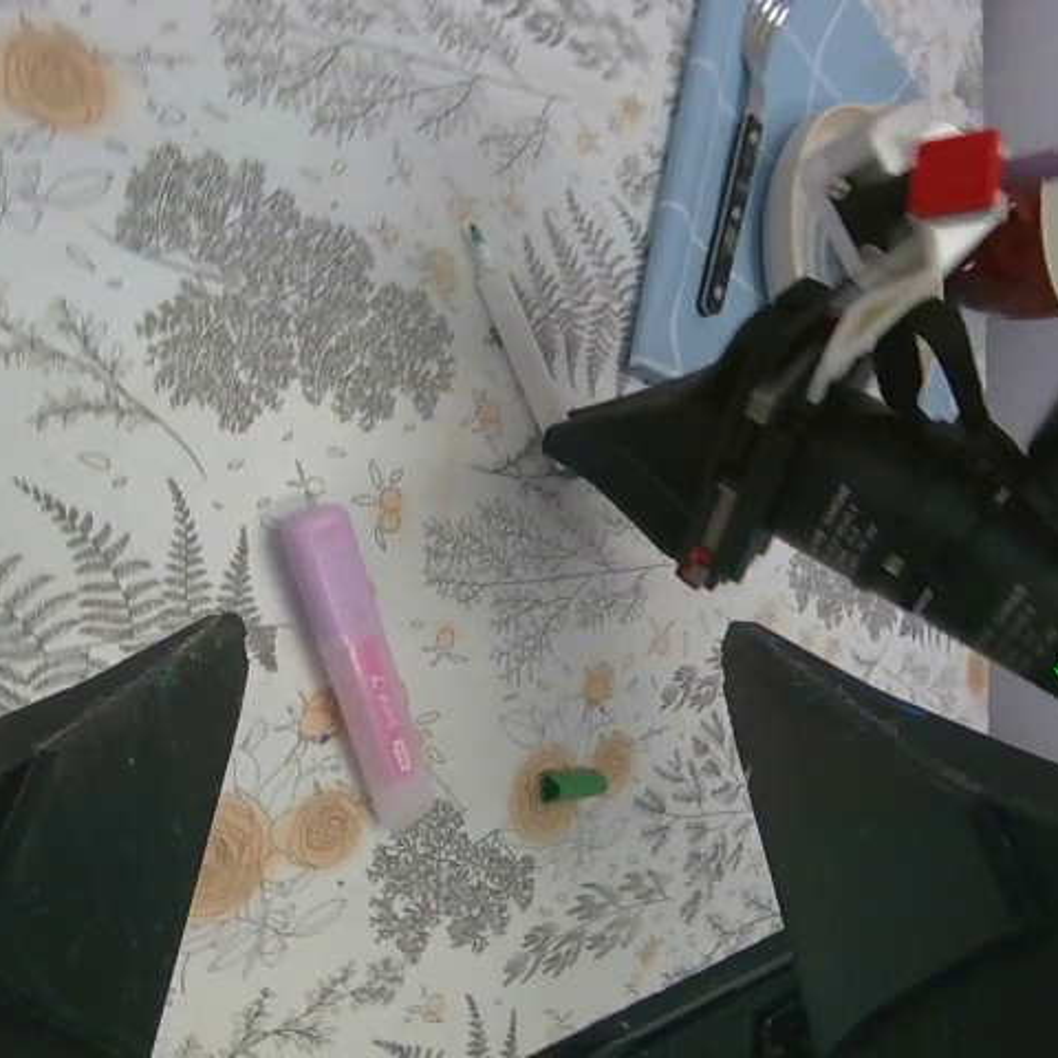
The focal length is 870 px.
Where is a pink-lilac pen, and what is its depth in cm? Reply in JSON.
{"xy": [318, 538], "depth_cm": 28.2}
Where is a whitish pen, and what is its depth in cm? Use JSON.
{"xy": [494, 285], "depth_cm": 35.3}
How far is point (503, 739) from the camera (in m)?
0.353
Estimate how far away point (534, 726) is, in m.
0.365
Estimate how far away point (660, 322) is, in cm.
40.8
